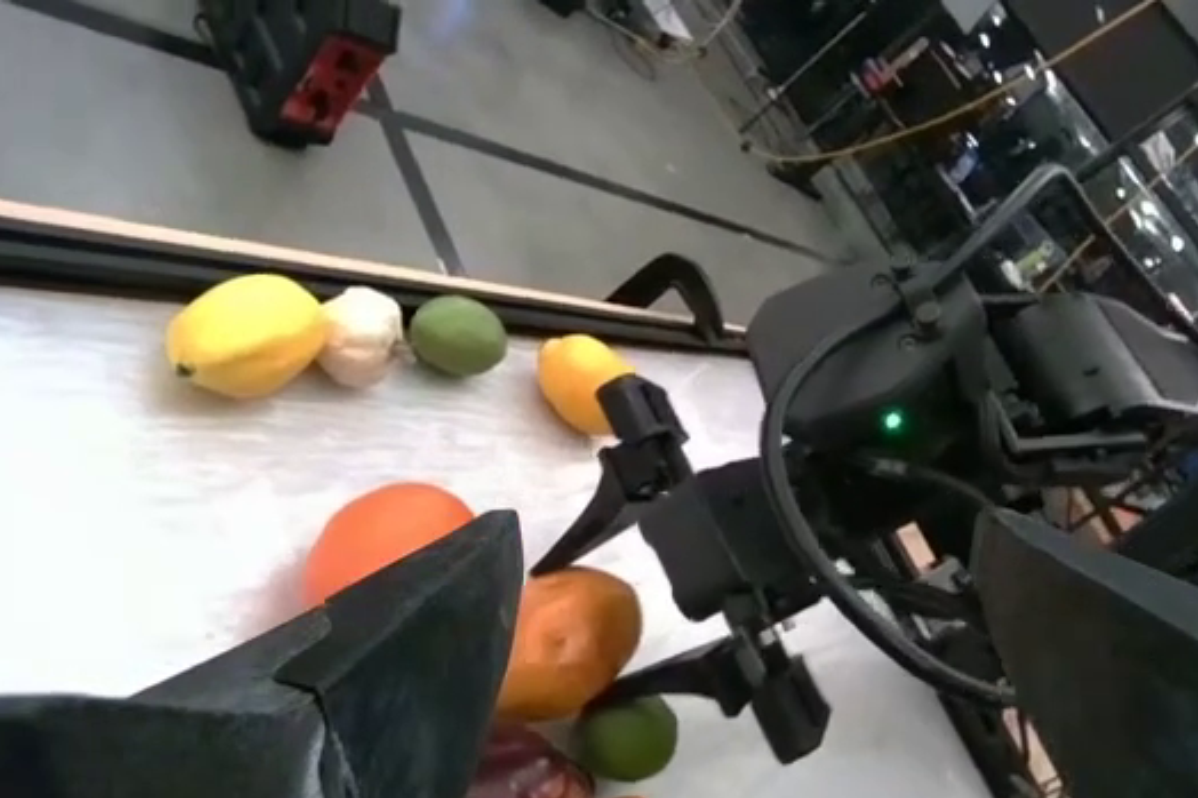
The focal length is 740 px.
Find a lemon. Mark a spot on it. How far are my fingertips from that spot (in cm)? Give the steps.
Where the fingertips would meet: at (747, 549), depth ≈ 11.0 cm
Lemon: at (248, 334), depth ≈ 30.3 cm
Ahead = object depth − fingertip depth = 30.3 − 11.0 = 19.3 cm
Right of the fingertips ≈ -18.8 cm
Down from the fingertips ≈ -5.4 cm
Total distance = √(ahead² + right² + down²) = √(19.3² + (-18.8)² + (-5.4)²) = 27.5 cm
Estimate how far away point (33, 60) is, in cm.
128.2
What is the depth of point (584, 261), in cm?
234.9
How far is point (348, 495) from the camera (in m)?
0.351
